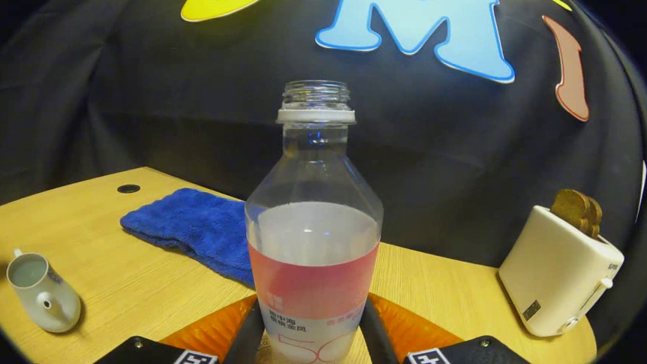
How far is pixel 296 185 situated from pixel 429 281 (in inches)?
12.34

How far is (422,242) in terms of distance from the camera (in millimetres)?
388

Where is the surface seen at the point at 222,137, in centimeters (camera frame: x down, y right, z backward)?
(-10.7, -20.7, -45.7)

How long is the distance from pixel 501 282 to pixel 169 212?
1.865ft

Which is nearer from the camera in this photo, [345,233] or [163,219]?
[345,233]

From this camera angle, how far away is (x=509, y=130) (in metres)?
0.30

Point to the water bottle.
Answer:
[312, 257]

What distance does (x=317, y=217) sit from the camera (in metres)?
0.08

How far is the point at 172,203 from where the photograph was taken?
1.103 feet

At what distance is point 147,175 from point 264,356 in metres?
0.62

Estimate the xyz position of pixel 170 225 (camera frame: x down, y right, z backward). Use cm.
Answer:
(6.3, -20.3, -26.7)

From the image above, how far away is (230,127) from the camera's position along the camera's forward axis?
44.7 centimetres

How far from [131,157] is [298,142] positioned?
754mm

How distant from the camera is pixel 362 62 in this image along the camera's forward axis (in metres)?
0.35

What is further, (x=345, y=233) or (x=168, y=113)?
(x=168, y=113)

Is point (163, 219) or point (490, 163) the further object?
point (490, 163)

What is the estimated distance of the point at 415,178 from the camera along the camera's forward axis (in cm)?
36.9

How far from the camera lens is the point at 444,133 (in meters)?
0.34
